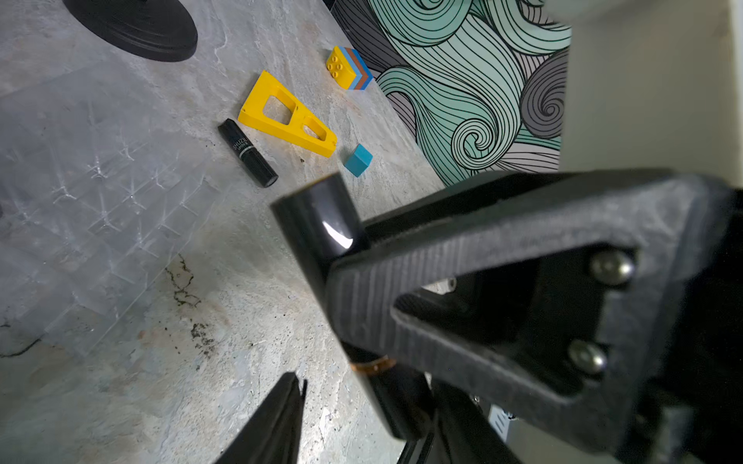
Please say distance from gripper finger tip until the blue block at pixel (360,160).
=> 13.1 in.
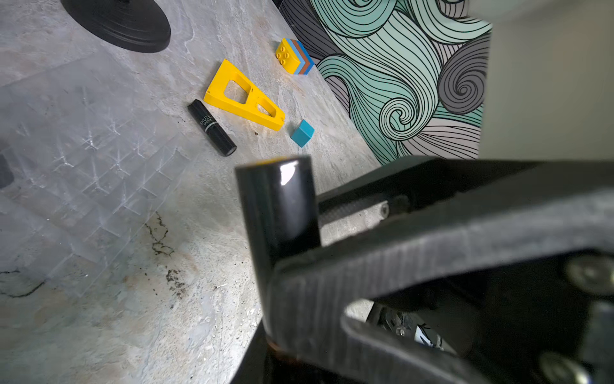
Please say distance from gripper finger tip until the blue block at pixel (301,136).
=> 13.1 in.
